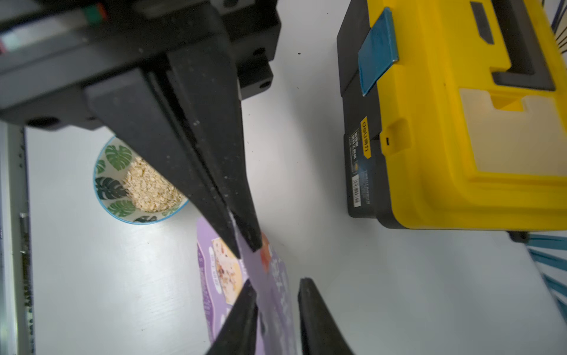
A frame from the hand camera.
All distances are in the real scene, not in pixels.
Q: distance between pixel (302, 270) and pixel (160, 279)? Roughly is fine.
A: Pixel (160, 279) lies at a distance from pixel (302, 270) of about 19 cm.
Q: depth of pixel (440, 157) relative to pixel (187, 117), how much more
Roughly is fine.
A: With pixel (187, 117) set to zero depth, pixel (440, 157) sits at 8 cm.
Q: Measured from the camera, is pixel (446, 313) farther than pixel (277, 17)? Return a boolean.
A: true
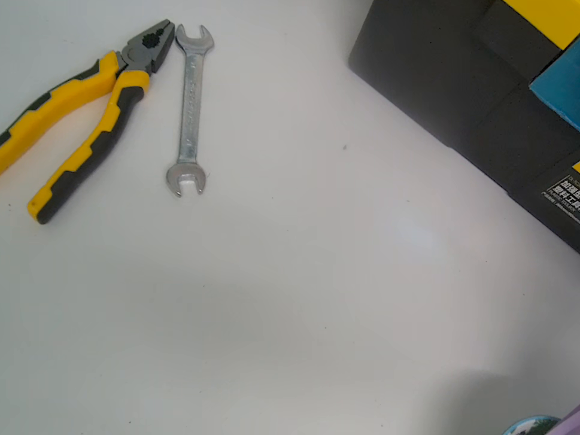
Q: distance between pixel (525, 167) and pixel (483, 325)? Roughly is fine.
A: Pixel (483, 325) lies at a distance from pixel (525, 167) of about 14 cm.
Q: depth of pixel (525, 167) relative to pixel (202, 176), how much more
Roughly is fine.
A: With pixel (202, 176) set to zero depth, pixel (525, 167) sits at 5 cm.
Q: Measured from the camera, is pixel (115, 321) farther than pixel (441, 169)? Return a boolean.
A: false
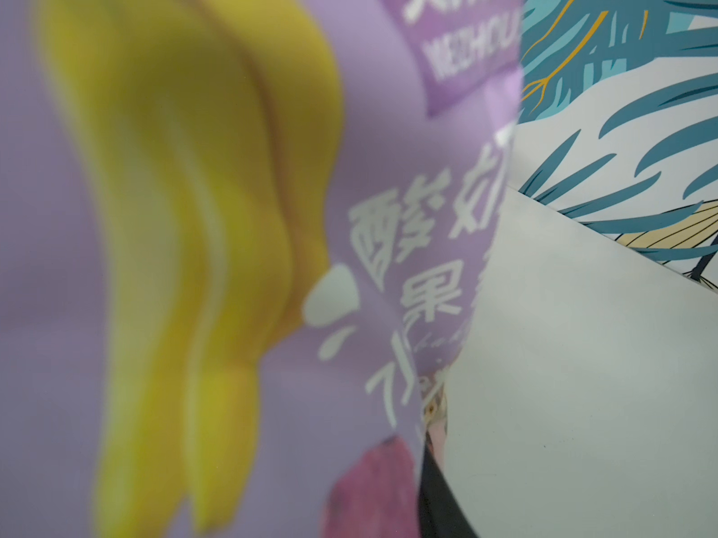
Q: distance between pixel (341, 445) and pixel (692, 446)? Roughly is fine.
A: Pixel (692, 446) lies at a distance from pixel (341, 445) of about 42 cm.
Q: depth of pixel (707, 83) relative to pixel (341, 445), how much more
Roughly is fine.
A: With pixel (341, 445) set to zero depth, pixel (707, 83) sits at 28 cm.
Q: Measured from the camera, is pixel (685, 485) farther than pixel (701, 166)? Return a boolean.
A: false
